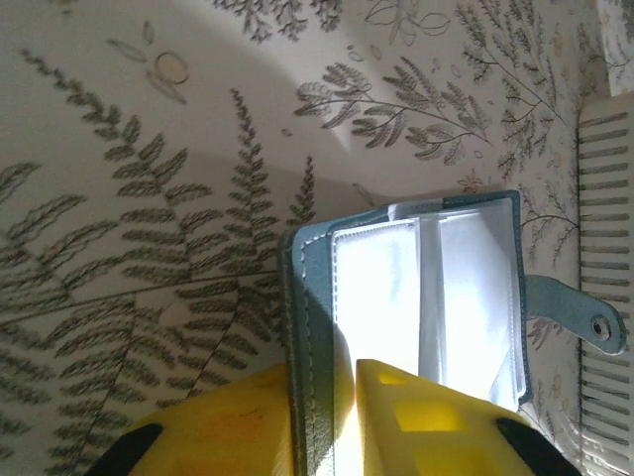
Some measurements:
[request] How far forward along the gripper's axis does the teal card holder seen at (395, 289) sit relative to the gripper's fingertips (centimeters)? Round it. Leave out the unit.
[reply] 4
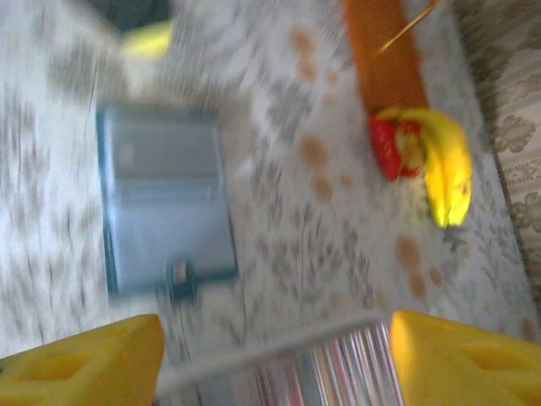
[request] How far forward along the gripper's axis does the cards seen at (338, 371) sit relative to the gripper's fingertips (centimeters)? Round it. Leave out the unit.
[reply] 11
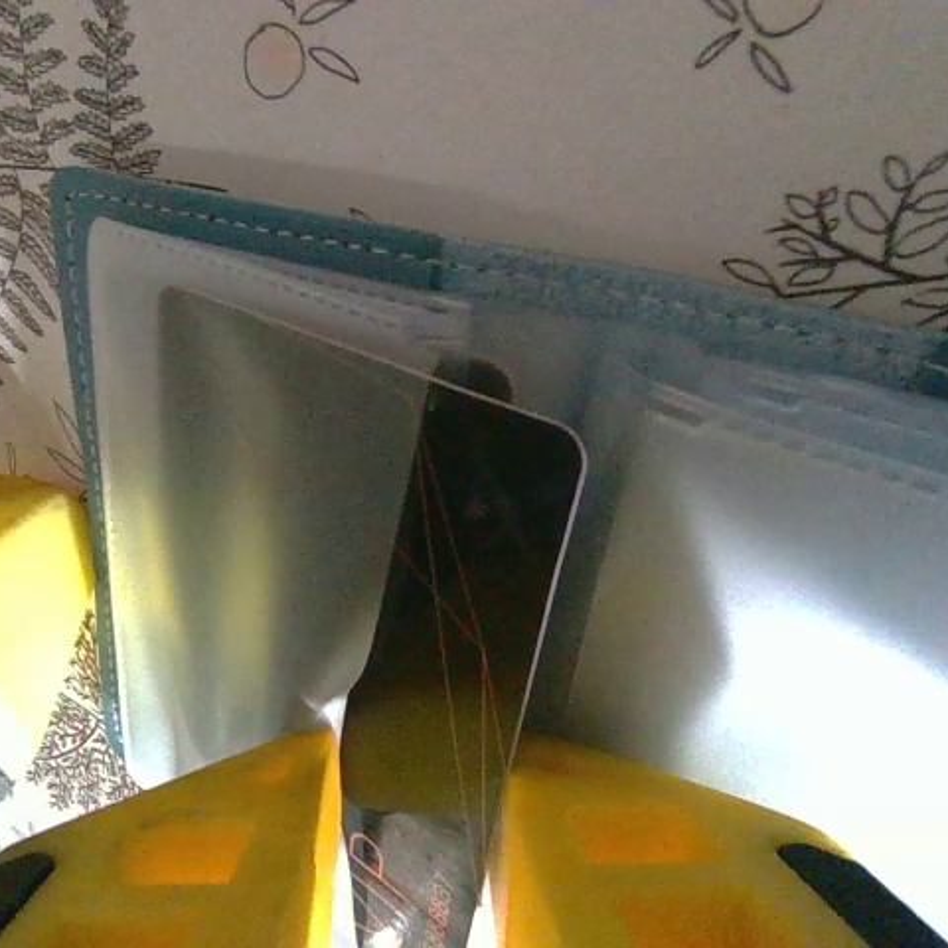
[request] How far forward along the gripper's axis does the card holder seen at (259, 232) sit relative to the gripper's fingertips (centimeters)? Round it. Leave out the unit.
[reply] 2
